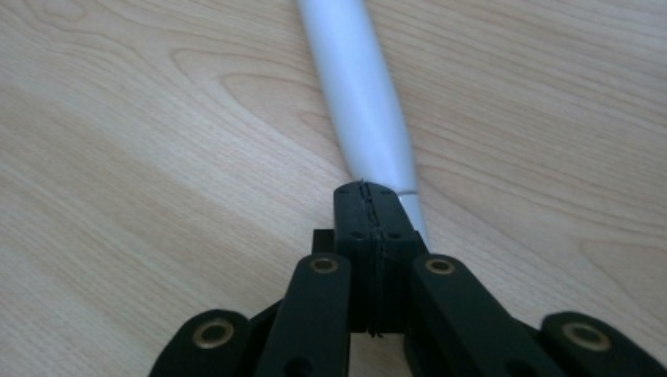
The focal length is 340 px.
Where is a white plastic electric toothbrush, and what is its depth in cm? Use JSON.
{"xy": [354, 77], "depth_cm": 12.3}
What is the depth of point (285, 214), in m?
0.125
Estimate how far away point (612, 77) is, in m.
0.130
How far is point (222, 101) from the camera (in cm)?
14.2
